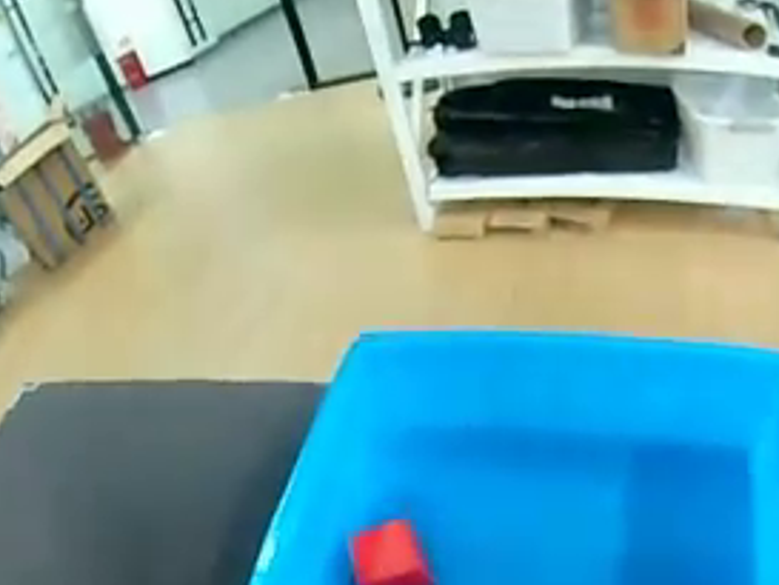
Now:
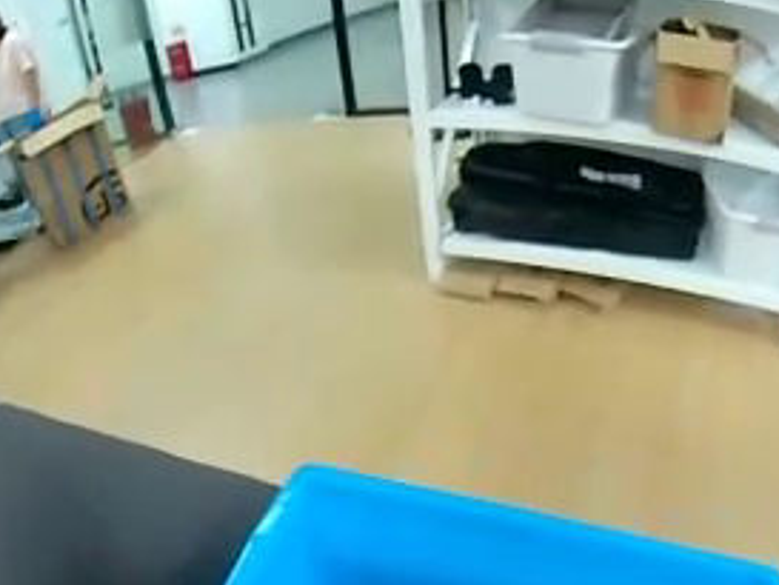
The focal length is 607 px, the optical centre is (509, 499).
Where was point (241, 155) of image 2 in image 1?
[212, 146]
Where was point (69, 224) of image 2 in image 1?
[55, 243]
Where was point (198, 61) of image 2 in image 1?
[151, 66]
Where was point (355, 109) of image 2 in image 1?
[318, 82]
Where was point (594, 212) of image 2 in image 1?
[572, 137]
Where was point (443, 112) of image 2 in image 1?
[409, 66]
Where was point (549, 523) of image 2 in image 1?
[585, 341]
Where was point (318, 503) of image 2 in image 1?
[378, 363]
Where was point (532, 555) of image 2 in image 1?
[574, 375]
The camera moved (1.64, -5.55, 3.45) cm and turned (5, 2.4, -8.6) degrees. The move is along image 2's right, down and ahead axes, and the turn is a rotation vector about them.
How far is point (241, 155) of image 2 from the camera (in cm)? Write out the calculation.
Match in image 1: (212, 146)
Lens distortion: too large to triangulate
Estimated depth ≈ 258.2 cm
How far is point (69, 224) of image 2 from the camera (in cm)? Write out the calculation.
Match in image 1: (55, 243)
Lens distortion: too large to triangulate
Estimated depth ≈ 202.0 cm
